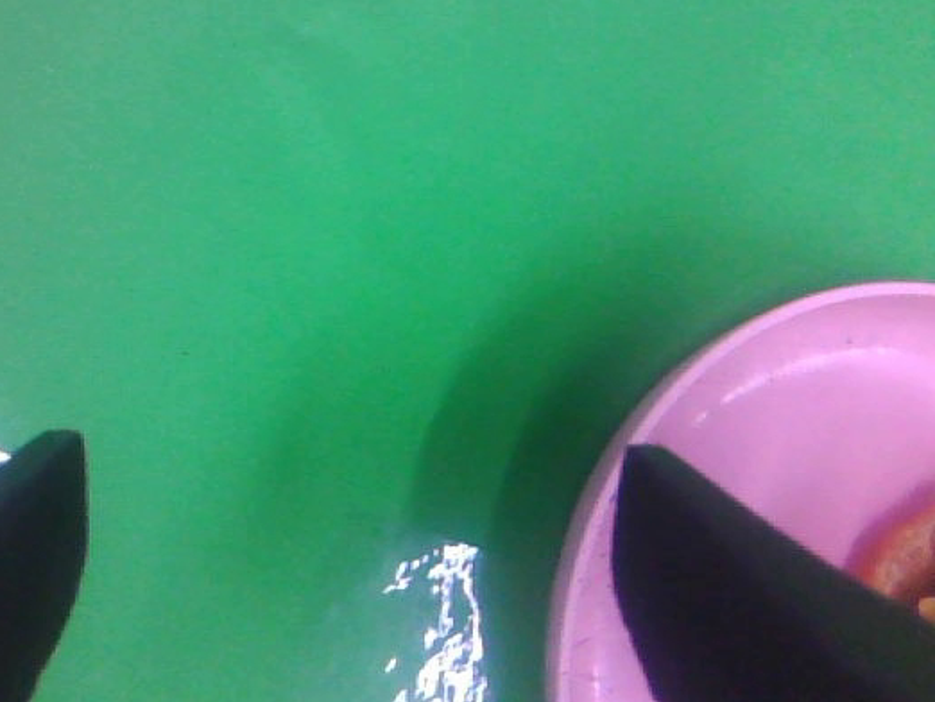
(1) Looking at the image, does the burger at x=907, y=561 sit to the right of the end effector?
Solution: yes
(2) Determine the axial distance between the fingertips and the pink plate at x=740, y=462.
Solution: approximately 0.112 m
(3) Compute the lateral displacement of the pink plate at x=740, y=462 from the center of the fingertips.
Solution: right 0.108 m
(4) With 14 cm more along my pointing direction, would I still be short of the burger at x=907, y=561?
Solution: no
